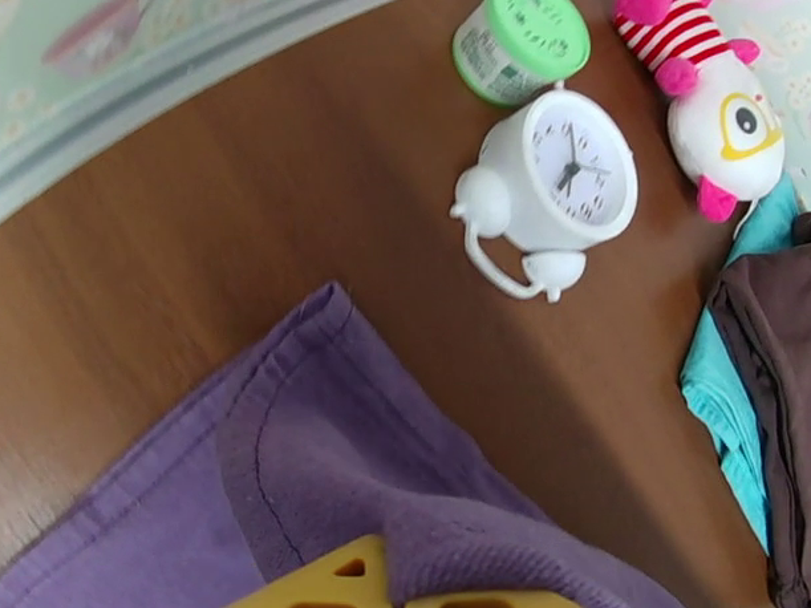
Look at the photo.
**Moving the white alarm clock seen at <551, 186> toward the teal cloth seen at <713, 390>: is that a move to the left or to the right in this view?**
right

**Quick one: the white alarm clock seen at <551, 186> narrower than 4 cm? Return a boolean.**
false

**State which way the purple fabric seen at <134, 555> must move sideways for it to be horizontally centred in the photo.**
right

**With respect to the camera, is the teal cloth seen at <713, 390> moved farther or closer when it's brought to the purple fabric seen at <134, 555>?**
closer

